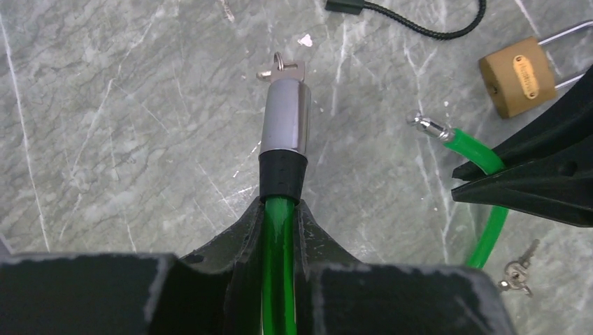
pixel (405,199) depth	27.3 cm
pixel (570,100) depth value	16.1 cm
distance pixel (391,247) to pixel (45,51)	35.4 cm
